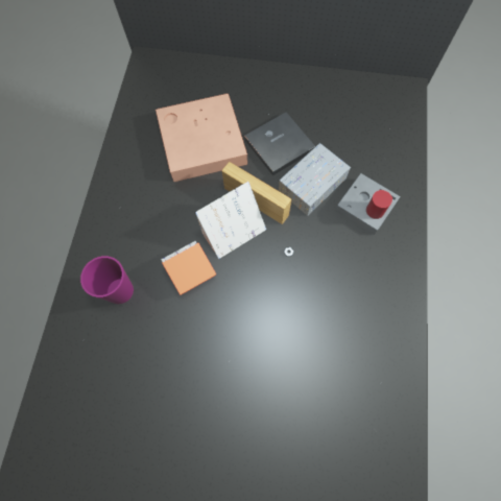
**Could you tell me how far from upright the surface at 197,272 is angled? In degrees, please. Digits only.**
74

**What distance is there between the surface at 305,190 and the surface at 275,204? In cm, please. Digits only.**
9

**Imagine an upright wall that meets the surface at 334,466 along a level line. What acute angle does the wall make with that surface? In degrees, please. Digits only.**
90

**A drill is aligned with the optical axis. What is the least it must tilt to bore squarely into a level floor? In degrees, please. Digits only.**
20

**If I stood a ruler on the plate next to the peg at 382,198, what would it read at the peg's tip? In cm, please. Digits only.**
6

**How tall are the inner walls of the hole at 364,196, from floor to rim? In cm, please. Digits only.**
1

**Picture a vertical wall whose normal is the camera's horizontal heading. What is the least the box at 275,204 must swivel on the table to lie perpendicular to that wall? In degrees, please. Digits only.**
53

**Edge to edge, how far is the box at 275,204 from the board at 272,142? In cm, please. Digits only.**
7

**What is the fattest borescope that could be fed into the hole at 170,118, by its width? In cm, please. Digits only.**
3

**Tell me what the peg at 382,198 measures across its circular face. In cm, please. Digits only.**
4

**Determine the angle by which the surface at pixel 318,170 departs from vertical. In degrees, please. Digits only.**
90

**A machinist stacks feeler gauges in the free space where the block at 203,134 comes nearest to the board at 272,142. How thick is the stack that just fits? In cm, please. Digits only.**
1

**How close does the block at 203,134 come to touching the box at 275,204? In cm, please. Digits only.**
3

